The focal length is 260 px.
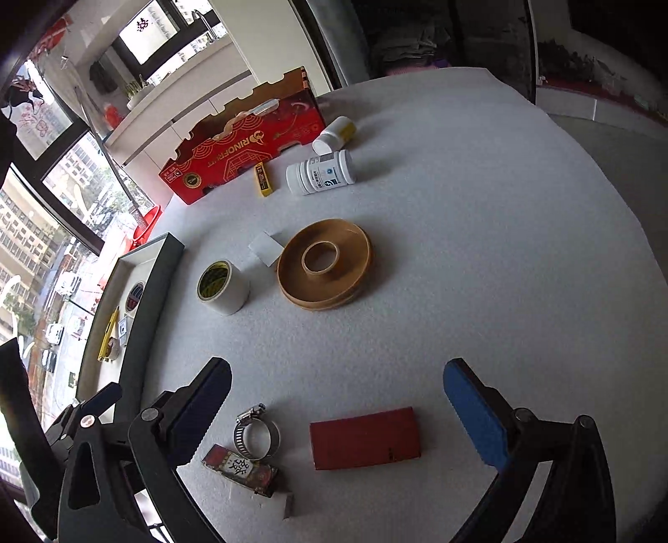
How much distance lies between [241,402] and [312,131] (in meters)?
0.361

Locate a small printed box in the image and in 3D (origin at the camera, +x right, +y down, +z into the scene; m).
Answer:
(240, 470), at (-0.069, 0.131, 0.139)

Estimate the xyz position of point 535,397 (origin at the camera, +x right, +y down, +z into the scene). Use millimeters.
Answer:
(126, 71, 116)

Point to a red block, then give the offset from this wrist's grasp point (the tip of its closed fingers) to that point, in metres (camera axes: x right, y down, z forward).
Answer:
[365, 438], offset (0.016, 0.055, 0.006)

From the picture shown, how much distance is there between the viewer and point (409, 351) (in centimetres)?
16.3

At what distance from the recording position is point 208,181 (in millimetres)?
372

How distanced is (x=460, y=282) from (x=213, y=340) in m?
0.222

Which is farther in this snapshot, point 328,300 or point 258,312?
point 258,312

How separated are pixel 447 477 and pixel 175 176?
20.03 inches

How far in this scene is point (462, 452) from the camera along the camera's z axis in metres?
0.118

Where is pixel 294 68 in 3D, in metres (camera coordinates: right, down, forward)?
(-0.158, -0.806, 0.693)

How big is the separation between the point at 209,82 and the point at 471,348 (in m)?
1.317

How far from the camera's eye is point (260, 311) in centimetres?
22.1

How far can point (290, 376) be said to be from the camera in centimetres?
18.2

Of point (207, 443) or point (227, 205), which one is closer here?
point (207, 443)

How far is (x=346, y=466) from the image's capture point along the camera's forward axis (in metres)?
0.130

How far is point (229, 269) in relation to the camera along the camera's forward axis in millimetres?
220

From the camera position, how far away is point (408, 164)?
0.253 meters

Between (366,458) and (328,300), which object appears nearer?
(366,458)
